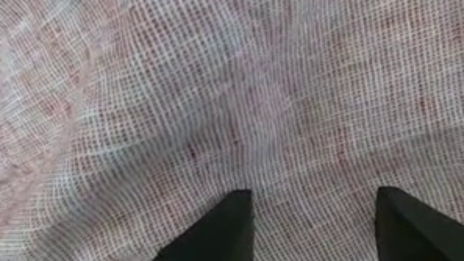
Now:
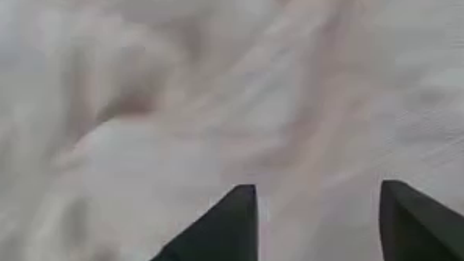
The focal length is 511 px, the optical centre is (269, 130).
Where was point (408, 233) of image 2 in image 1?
on the gripper
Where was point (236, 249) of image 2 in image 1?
on the gripper
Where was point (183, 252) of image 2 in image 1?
on the gripper
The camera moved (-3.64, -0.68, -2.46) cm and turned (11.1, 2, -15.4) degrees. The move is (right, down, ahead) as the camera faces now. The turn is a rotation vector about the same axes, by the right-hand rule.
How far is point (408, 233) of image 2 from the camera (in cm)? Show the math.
Same point in image 1: it moves with the camera, so can't triangulate
Estimated depth ≈ 9.0 cm
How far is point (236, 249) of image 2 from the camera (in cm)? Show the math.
Same point in image 1: it moves with the camera, so can't triangulate
Estimated depth ≈ 7.6 cm
